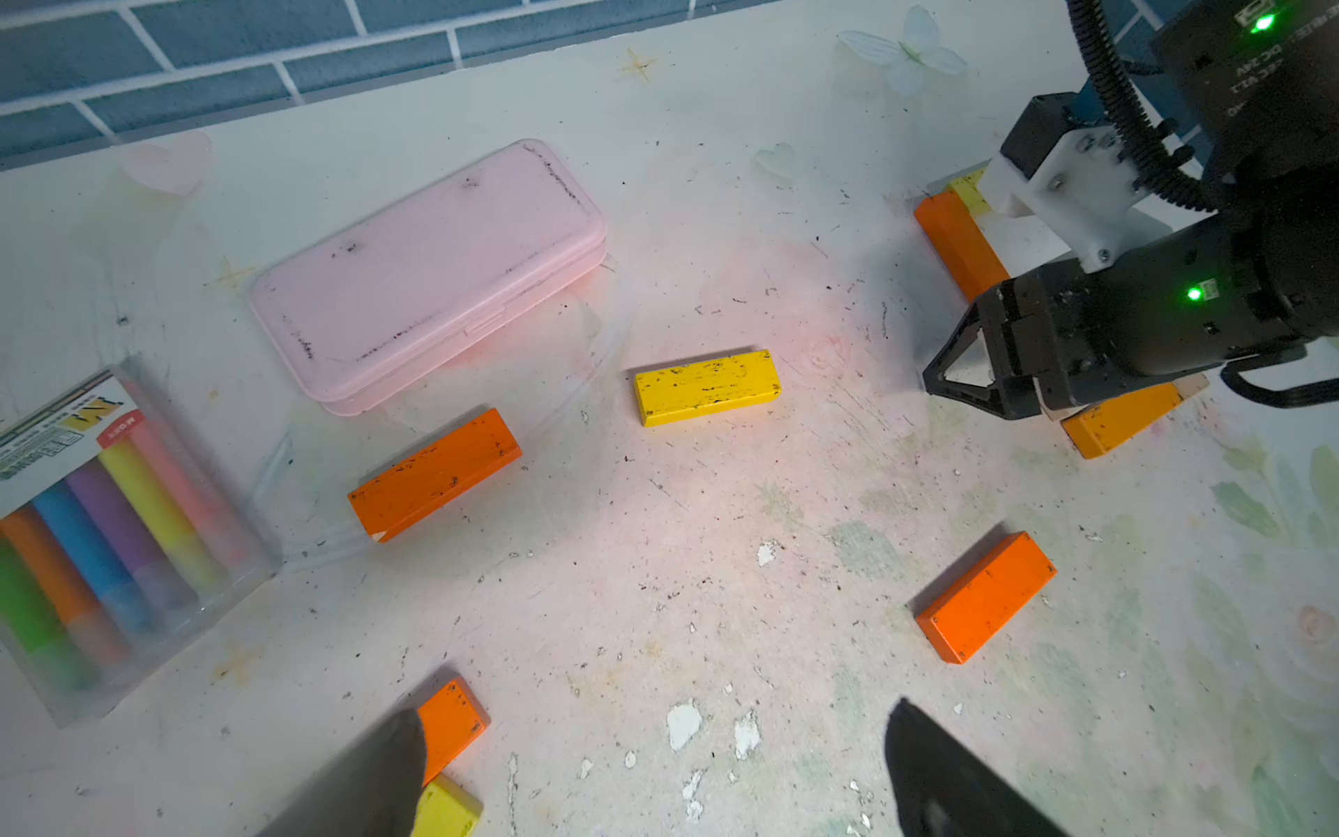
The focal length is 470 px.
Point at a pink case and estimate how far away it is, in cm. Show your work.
Position in the image: (379, 303)
Endpoints: (284, 360), (578, 185)
Size in the image = √((578 - 284)² + (360 - 185)²) = 342 px
Real size ≈ 19.3 cm
Distance = focal length · real size / size in the image = 470 · 19.3 / 342 = 26.5 cm
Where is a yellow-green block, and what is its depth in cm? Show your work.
Position in the image: (718, 385)
Endpoints: (638, 401), (777, 375)
Size in the image = √((777 - 638)² + (401 - 375)²) = 141 px
Real size ≈ 9.0 cm
Distance = focal length · real size / size in the image = 470 · 9.0 / 141 = 30.0 cm
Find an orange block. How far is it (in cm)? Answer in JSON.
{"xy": [978, 605], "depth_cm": 27.3}
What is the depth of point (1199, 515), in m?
0.323
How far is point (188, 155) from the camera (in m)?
0.310
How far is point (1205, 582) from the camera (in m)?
0.310
